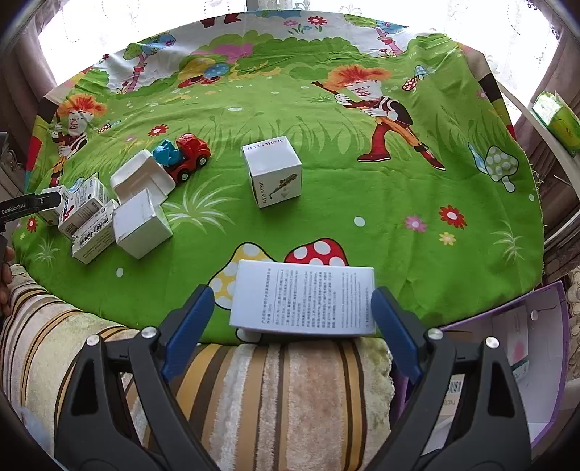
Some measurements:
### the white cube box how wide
4.1 centimeters

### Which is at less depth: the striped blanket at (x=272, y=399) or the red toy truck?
the striped blanket

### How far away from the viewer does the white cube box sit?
16.4 centimeters

